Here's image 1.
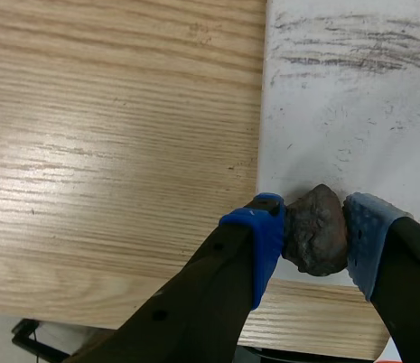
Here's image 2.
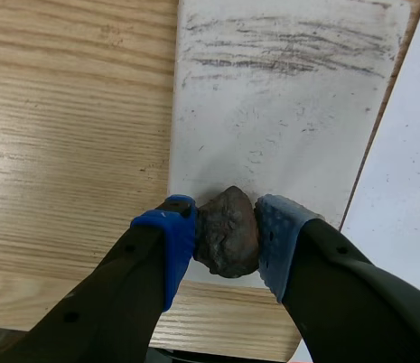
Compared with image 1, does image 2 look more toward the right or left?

Right

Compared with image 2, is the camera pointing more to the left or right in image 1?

Left

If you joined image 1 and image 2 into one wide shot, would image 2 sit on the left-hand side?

No

